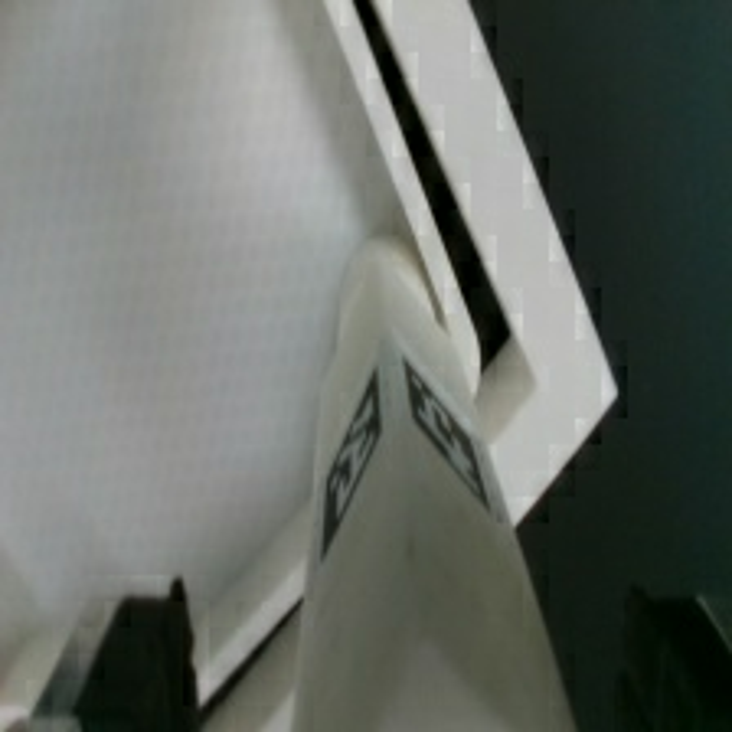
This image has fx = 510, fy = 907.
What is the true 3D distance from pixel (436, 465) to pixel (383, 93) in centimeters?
roughly 8.7 cm
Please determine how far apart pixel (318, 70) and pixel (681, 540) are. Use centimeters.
Approximately 18.8 cm.
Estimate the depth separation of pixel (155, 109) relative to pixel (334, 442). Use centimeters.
The gap is 5.4 cm.
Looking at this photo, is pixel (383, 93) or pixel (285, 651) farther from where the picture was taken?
That would be pixel (285, 651).
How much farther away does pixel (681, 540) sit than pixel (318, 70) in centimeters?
4.6 cm, approximately.
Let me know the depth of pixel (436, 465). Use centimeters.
Pixel (436, 465) sits about 9.1 cm away.
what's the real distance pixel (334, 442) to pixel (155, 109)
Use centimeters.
Just about 10.4 cm.
